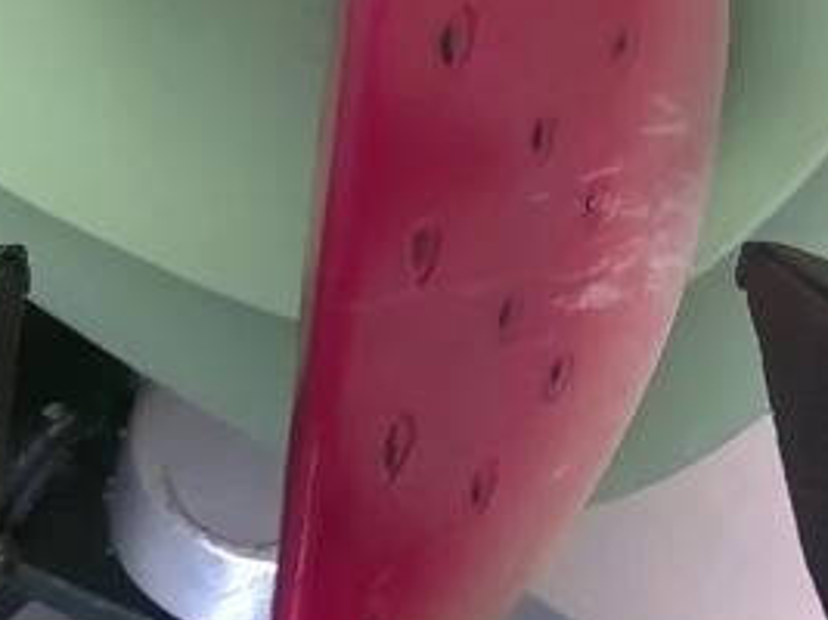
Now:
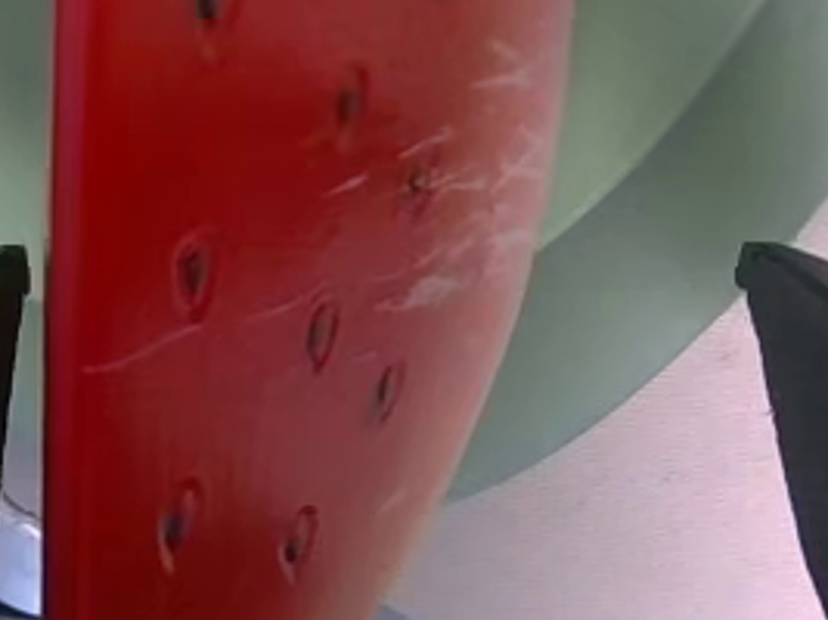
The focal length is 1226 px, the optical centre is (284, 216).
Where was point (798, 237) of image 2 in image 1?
out of view
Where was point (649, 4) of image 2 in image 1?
[790, 77]
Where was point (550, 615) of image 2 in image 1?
[690, 619]
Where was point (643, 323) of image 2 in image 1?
hidden
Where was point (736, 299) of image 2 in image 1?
out of view
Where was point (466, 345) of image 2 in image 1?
[624, 351]
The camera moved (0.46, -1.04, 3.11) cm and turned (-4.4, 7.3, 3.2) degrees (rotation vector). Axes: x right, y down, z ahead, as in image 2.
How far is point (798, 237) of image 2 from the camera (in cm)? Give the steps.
In image 1: out of view, so can't triangulate
Estimated depth ≈ 13.3 cm
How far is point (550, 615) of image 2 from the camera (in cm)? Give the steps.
In image 1: (690, 619)
Lens distortion: small
With the camera's turn undone = (690, 619) rotated by (4.4, -7.3, -3.2) degrees = (534, 488)
Disparity in y = 488 - 615 = -127 px
Pixels from centre = 488 - 216 = 272 px
Depth = (focal length · move down - pixels from centre · move ahead) / disparity = (1226 · (-1.04) - 272 · 3.11) / (-127) = (-1275.04 - 845.92) / (-127) = -2120.96 / (-127) = 16.7 cm
